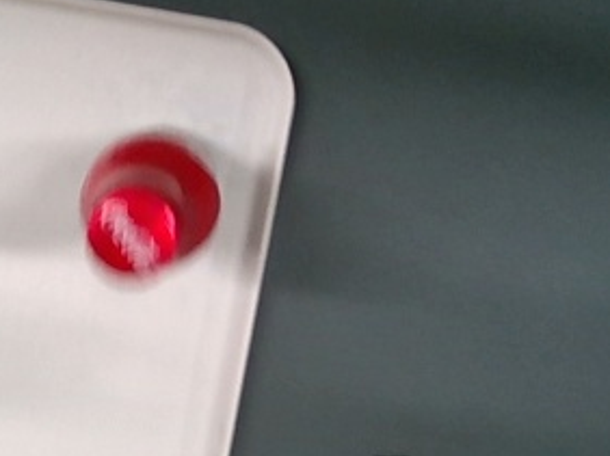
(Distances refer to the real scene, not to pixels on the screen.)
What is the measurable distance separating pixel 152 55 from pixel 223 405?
181mm

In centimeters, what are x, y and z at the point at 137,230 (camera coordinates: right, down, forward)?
(-5.9, 0.1, 28.9)

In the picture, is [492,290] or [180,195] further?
[492,290]

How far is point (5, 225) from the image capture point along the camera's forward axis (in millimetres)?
401

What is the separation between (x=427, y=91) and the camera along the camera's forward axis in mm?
426

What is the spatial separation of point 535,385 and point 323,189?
5.96 inches

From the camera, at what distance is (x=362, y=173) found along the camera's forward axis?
427 millimetres

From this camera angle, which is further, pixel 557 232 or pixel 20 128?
pixel 557 232

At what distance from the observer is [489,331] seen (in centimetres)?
44.9

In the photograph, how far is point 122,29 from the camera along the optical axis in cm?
39.5

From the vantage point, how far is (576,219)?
1.470ft

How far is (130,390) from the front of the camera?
1.387ft

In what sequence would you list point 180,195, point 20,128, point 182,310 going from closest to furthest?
point 180,195
point 20,128
point 182,310

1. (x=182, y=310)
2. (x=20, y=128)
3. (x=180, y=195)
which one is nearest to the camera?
(x=180, y=195)

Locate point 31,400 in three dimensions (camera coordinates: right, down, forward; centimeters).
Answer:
(-14.0, 8.9, 41.6)

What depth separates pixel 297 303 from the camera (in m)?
0.43

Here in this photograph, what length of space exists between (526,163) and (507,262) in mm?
51

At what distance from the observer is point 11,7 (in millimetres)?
385

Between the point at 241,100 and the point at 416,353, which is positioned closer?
the point at 241,100

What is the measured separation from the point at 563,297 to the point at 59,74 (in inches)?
10.98

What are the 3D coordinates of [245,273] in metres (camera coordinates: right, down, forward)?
(-0.031, 0.023, 0.423)

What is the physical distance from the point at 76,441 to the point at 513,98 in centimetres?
28.2

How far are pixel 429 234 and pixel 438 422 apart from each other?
0.324ft
